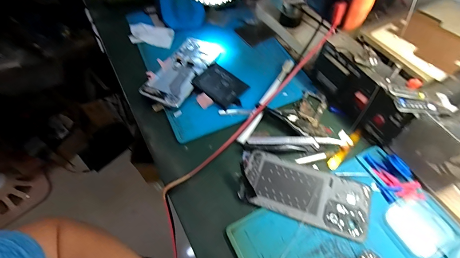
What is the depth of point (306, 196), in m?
0.326
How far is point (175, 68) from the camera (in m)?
0.448
